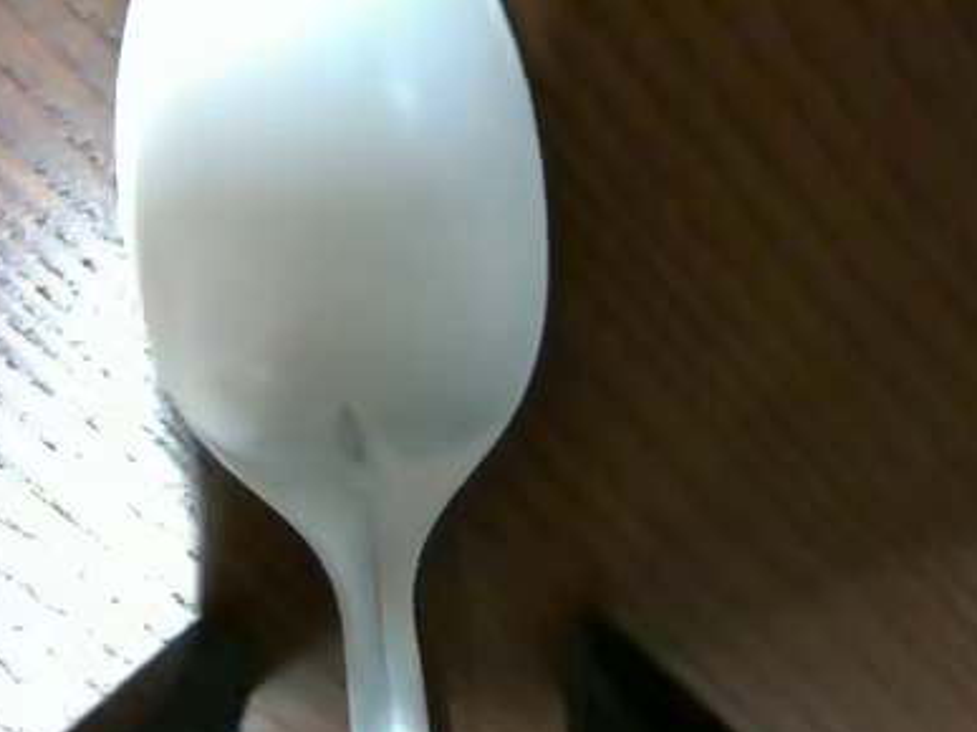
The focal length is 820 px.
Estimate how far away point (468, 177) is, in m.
0.07
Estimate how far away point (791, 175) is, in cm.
7.3
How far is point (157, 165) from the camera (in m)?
0.07
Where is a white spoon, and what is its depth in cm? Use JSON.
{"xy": [331, 167], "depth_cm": 7.0}
